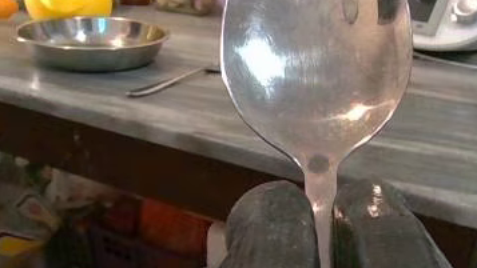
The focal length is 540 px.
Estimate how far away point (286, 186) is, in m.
0.098
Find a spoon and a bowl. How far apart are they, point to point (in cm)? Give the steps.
Spoon: pixel (317, 44), depth ≈ 11.8 cm
Bowl: pixel (79, 34), depth ≈ 63.6 cm
Gap in the image plane ≈ 29.4 cm
Depth gap = 63.6 - 11.8 = 51.8 cm
Total distance = √(gap in the image plane² + depth gap²) = √(29.4² + 51.8²) = 59.6 cm
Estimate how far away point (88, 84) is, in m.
0.532
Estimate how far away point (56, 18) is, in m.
0.637
